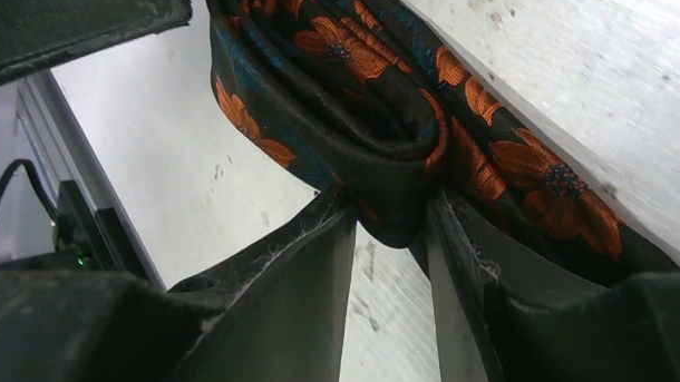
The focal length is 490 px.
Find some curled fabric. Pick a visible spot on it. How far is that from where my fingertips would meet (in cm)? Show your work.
Where the fingertips would meet: at (390, 195), depth: about 14.9 cm
Curled fabric: at (346, 89), depth: about 15.0 cm
Ahead = object depth - fingertip depth = 15.0 - 14.9 = 0.1 cm
Right of the fingertips: about -1.4 cm
Down from the fingertips: about -3.3 cm
Distance = sqrt(ahead^2 + right^2 + down^2) = sqrt(0.1^2 + (-1.4)^2 + (-3.3)^2) = 3.6 cm
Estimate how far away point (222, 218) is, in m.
0.256
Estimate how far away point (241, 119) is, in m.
0.156
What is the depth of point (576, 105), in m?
0.126
